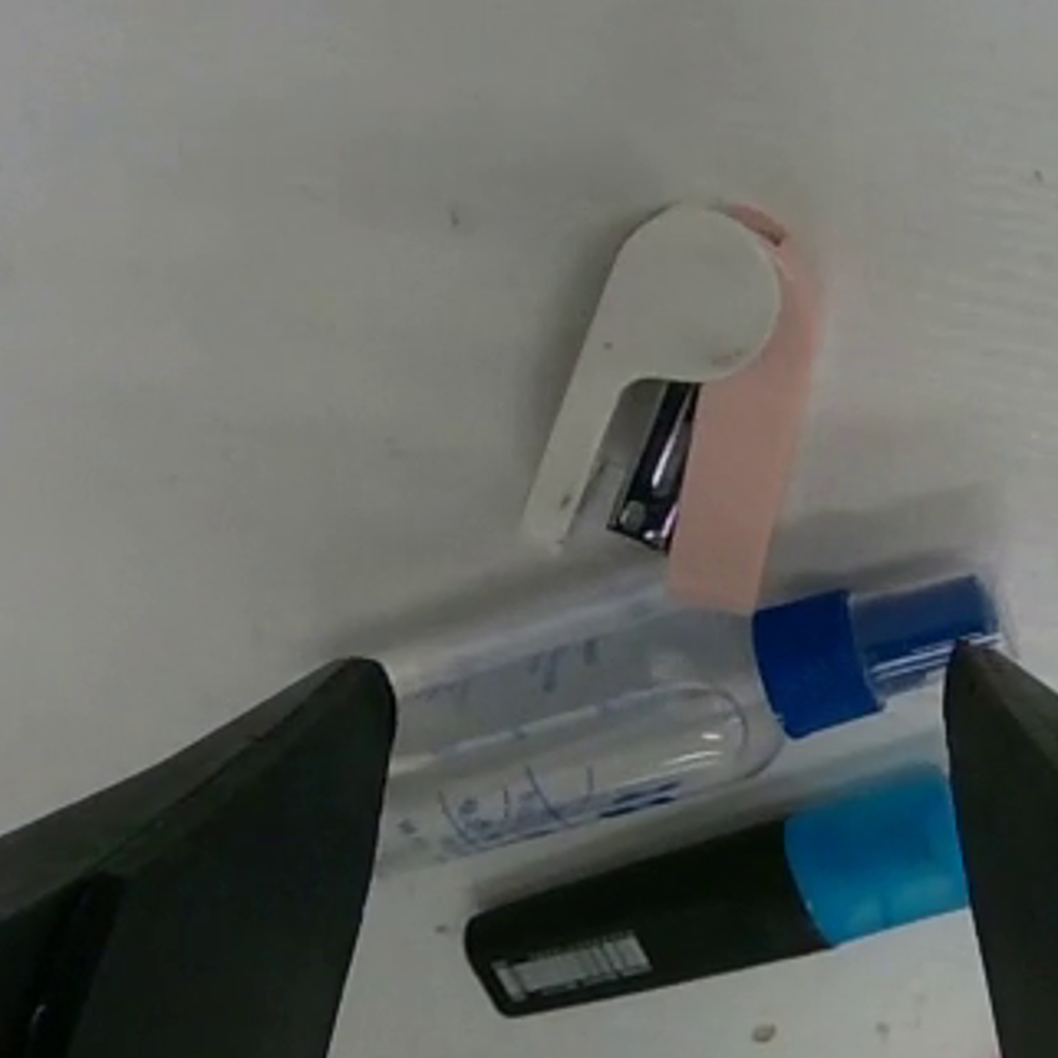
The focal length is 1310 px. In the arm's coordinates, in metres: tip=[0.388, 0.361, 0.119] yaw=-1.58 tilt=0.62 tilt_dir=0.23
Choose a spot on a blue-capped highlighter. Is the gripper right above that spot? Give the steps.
Blue-capped highlighter: pixel (855, 865)
Where the gripper would land: (743, 528)
Offset right in the picture ≈ 0.018 m
Offset up in the picture ≈ -0.067 m
Picture right, in the arm's axes = (cos(yaw), sin(yaw)) = (cos(-1.58), sin(-1.58)) = (-0.009, -1.000)
Picture up, in the arm's axes = (-sin(yaw), cos(yaw)) = (1.000, -0.009)
Move = offset right × picture right + offset up × picture up = 0.018 × (-0.009, -1.000) + (-0.067) × (1.000, -0.009) = (-0.067, -0.017) m
Goal = tip + move = (0.388, 0.361) + (-0.067, -0.017) = (0.321, 0.344) m
Length of the move = √((-0.067)² + (-0.017)²) = 0.069 m
Lined up (within 0.02 m)? 0.069 ≥ 0.02, so no
